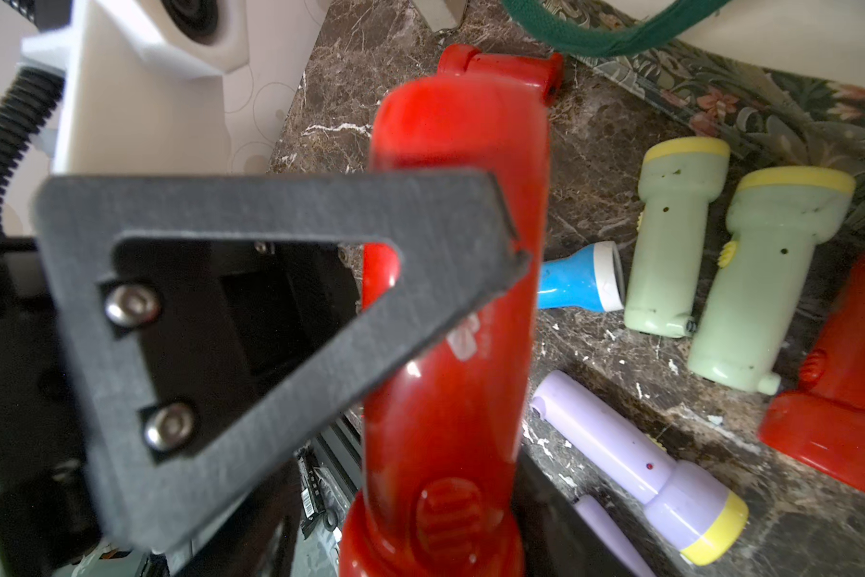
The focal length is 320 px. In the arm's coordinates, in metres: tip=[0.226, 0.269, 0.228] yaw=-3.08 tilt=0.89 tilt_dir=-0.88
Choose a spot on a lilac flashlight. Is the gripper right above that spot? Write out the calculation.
Lilac flashlight: at (693, 509)
Going straight down, the gripper lands at: (404, 470)
Error right in the image ≈ 0.074 m
Error up in the image ≈ -0.046 m
Image right, in the arm's axes = (cos(yaw), sin(yaw)) = (cos(-3.08), sin(-3.08)) = (-0.998, -0.062)
Image up, in the arm's axes = (-sin(yaw), cos(yaw)) = (0.062, -0.998)
Move = error right × image right + error up × image up = 0.074 × (-0.998, -0.062) + (-0.046) × (0.062, -0.998) = (-0.077, 0.041) m
Target = tip + move = (0.226, 0.269) + (-0.077, 0.041) = (0.149, 0.310) m
Length of the move = √((-0.077)² + 0.041²) = 0.087 m
Lined up (within 0.02 m)? 0.087 ≥ 0.02, so no
